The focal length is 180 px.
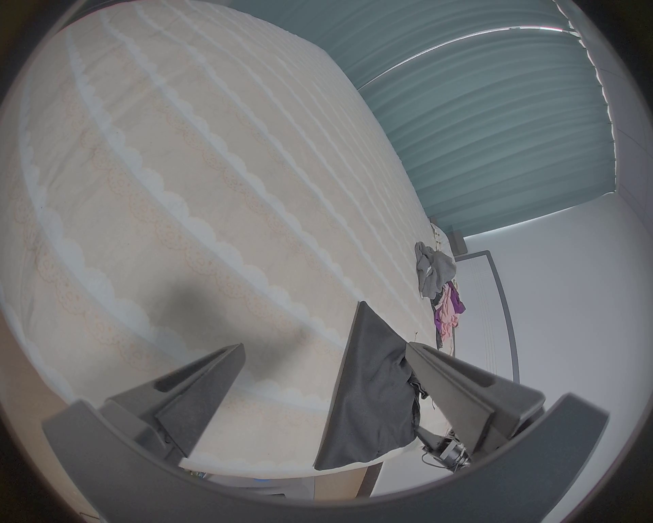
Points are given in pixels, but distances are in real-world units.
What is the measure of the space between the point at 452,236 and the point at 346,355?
1.921m

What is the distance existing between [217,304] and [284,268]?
0.072 metres

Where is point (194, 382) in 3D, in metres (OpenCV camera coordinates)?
(-0.047, 0.043, 0.047)

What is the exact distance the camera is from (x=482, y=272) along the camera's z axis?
1171 millimetres

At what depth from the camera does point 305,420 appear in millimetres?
138

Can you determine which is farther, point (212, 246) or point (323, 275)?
point (323, 275)

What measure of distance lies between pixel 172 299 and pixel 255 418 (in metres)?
0.111

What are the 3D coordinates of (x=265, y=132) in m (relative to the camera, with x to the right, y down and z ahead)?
(-0.076, -0.162, 0.184)

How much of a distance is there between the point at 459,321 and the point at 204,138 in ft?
5.102

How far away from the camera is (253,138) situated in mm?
168

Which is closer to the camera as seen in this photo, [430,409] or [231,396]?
[231,396]

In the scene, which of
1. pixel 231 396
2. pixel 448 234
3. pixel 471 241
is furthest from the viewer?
pixel 448 234

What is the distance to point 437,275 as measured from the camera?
537 mm

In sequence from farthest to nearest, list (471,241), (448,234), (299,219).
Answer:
1. (448,234)
2. (471,241)
3. (299,219)

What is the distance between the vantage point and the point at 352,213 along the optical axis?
0.970 feet

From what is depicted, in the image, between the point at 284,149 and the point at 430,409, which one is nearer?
the point at 284,149

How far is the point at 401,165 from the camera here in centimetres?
98.6

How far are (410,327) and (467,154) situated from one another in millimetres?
1519

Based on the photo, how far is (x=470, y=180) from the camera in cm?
116.8

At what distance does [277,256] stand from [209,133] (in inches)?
5.54

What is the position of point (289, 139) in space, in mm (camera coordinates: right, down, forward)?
(-51, -174, 216)

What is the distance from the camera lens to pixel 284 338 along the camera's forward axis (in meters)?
0.149

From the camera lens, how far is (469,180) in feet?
3.850
